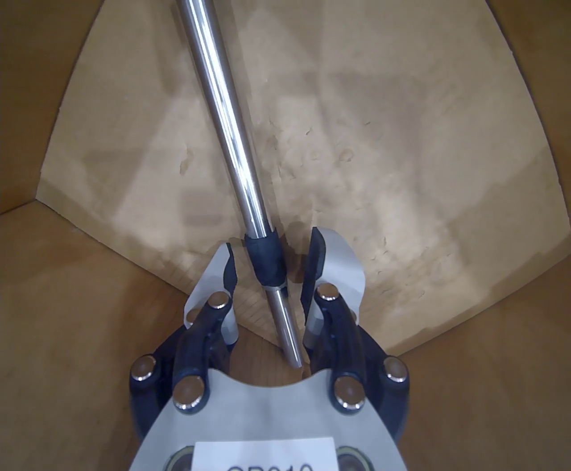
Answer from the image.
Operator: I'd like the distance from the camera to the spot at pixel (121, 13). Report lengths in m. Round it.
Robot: about 0.08 metres
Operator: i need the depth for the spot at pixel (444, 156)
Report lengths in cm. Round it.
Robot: about 11 centimetres
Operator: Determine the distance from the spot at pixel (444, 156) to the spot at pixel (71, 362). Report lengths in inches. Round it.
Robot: about 8 inches
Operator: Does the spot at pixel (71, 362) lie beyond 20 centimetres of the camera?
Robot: no
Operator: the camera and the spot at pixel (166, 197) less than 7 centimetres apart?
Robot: no
